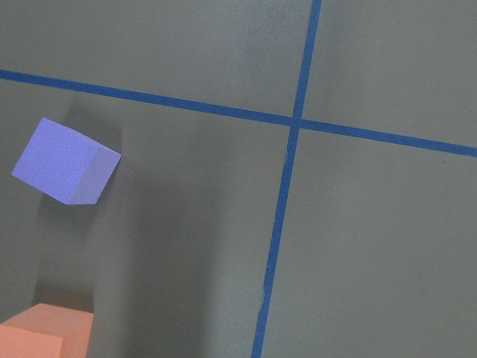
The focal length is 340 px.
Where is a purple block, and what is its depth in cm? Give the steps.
Location: (65, 171)
Edges: (27, 144), (104, 186)
Size in the image = √((104 - 27)² + (186 - 144)²) = 88 px
True size ≈ 8.2 cm
Depth = focal length × true size / size in the image = 340 × 8.2 / 88 = 31.7 cm
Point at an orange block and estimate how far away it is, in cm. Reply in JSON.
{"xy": [45, 334], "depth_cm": 30.8}
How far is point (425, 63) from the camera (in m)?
0.379
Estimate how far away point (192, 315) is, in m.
0.370
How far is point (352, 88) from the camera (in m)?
0.379
